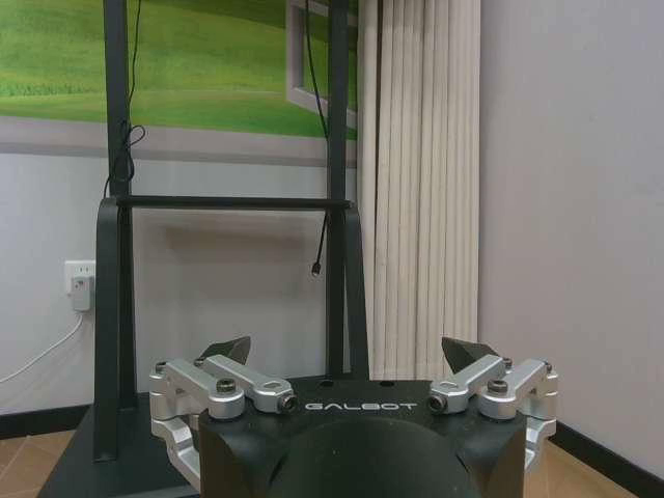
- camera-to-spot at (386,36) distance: 105 centimetres.
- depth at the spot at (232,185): 108 centimetres.
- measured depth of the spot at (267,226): 112 centimetres.
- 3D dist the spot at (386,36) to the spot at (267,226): 59 centimetres.
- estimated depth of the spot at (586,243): 88 centimetres.
